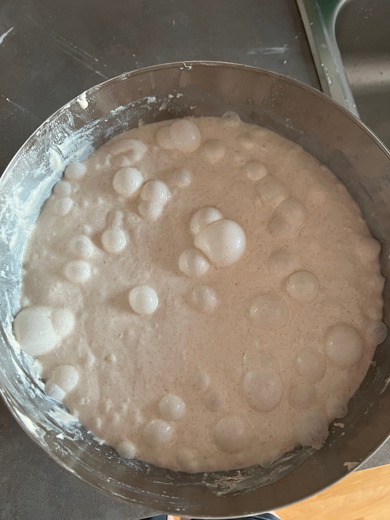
Query: The fermenting dough — how wide is it in reality? (in cm)
Result: 24.5 cm
Query: Range to the small dough bubble at (222, 242)? (in cm)
Result: 38.2 cm
Query: What's the distance to the fermenting dough from the camera position? (in cm)
Result: 38.3 cm
